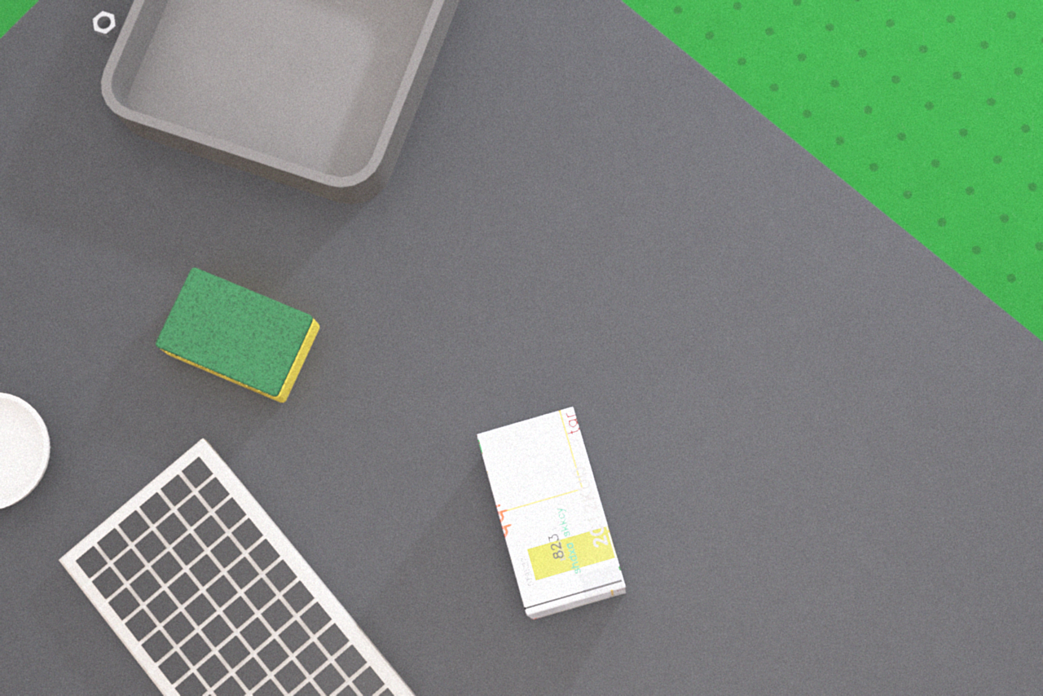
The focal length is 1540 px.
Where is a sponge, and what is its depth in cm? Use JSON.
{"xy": [238, 334], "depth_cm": 108.6}
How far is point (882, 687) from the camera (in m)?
1.033
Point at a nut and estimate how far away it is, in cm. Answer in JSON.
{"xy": [101, 20], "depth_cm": 117.3}
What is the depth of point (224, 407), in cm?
110.6
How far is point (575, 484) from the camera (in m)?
1.007
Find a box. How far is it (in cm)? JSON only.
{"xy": [551, 513], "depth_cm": 100.4}
